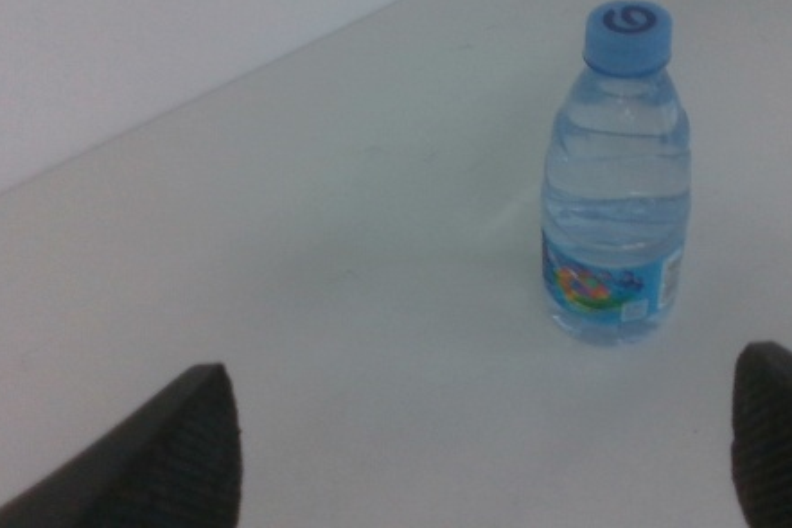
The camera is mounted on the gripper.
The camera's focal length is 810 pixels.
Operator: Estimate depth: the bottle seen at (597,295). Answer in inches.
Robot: ~14.7 in
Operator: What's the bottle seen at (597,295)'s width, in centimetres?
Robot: ~6.1 cm
